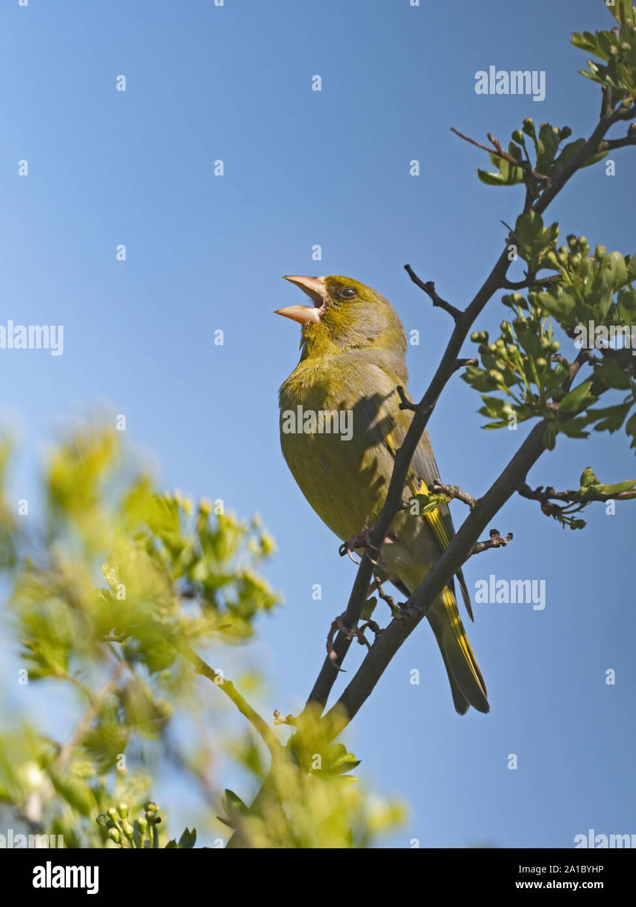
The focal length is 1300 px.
Measure how far the hawthorn branch at pixel (399, 474) and the tree branch at pixel (436, 581) are from each other. No need to be exact.
Answer: around 0.04 meters
